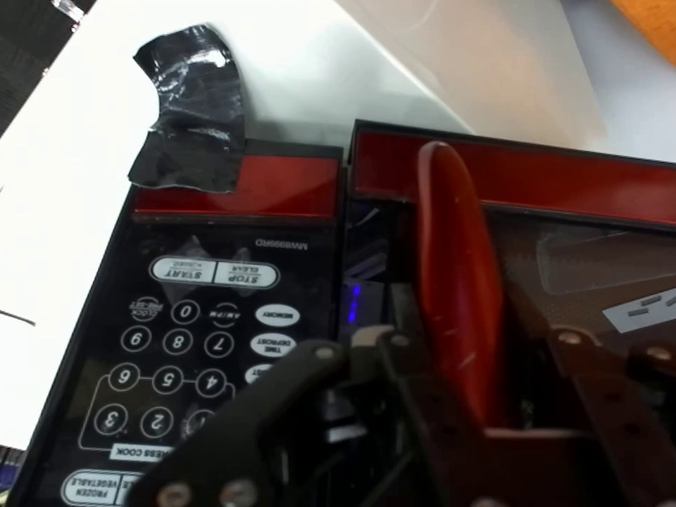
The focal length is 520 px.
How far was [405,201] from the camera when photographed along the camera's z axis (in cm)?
22.2

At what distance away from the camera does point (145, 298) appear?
228 mm

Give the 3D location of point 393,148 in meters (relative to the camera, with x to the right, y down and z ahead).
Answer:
(0.026, -0.048, 0.235)

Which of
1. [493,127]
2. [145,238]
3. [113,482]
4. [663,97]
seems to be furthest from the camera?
[663,97]

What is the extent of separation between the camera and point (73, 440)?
0.198 meters

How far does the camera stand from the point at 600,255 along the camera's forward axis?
22.8cm

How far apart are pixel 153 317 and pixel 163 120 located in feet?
0.357

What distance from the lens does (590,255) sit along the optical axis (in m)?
0.227

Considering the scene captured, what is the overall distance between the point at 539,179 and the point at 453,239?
0.334 feet

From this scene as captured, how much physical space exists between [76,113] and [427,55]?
0.196 meters

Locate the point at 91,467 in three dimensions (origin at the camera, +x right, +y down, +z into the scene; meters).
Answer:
(-0.090, 0.079, 0.194)

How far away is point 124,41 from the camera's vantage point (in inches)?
10.06

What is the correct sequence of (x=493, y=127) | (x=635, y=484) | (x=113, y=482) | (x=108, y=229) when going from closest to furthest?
(x=635, y=484)
(x=113, y=482)
(x=493, y=127)
(x=108, y=229)

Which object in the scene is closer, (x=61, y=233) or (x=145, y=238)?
(x=145, y=238)

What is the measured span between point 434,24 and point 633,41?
2.424 feet

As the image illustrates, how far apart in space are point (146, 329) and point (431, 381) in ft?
0.511

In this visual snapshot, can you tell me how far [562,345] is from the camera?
0.403ft

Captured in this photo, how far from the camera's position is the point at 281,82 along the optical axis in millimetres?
263

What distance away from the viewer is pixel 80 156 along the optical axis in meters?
0.323

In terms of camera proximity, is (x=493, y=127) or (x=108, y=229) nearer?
(x=493, y=127)

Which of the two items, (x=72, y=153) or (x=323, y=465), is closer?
(x=323, y=465)

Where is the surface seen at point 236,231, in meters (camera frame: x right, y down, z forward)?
(-0.047, -0.010, 0.245)

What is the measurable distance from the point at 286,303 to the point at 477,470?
0.524ft
